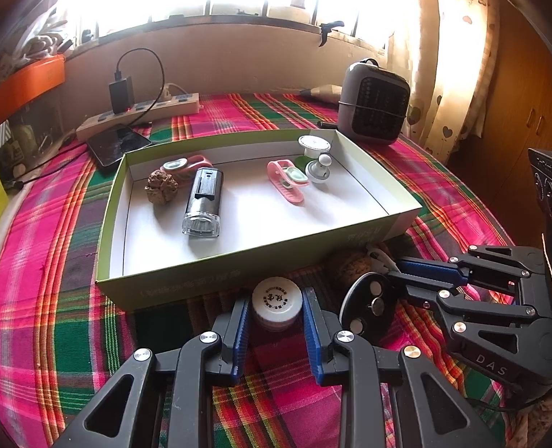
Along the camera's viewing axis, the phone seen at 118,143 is 24.5 cm out.
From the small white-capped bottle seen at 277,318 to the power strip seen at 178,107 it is 38.8 cm.
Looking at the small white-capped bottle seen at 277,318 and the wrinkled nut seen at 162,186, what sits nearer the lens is the small white-capped bottle.
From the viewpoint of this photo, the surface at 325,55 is 48.9 cm away.
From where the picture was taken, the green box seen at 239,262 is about 11.7 cm away.
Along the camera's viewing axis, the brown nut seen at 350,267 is 13.3 cm out.
